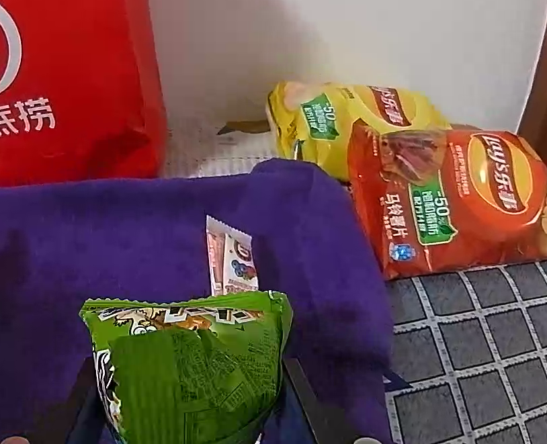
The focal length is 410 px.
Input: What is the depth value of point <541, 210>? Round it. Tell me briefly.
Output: Around 0.27 meters.
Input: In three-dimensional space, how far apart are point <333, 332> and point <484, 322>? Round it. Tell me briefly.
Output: About 0.12 meters apart.
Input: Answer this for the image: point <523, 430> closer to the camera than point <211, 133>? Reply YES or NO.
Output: YES
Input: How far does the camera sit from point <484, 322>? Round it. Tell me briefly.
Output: 0.25 meters from the camera.
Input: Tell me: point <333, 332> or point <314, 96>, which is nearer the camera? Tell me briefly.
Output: Going with point <333, 332>.
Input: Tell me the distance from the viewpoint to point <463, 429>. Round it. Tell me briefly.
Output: 0.20 meters.
